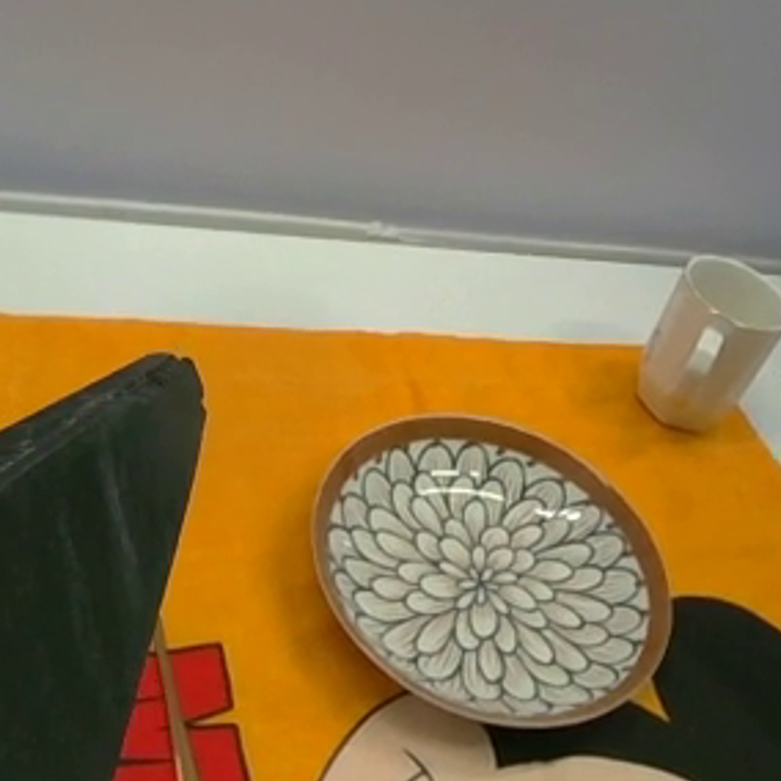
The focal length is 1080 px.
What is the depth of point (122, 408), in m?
0.123
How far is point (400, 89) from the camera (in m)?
0.804
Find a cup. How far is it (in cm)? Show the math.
Location: (724, 320)
Edge pixels: (671, 424), (750, 266)
Apparent span = sqrt((750 - 671)^2 + (424 - 266)^2) = 177 px
Actual span: about 12.7 cm
Distance = focal length * actual span / apparent span = 1080 * 12.7 / 177 = 77.5 cm
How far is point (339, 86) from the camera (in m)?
0.785
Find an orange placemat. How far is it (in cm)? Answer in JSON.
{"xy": [290, 708], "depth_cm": 50.0}
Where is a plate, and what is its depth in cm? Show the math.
Location: (490, 570)
Edge pixels: (360, 441), (620, 701)
Apparent span = sqrt((620 - 360)^2 + (701 - 441)^2) = 368 px
Actual span: about 20.1 cm
Distance = focal length * actual span / apparent span = 1080 * 20.1 / 368 = 59.0 cm
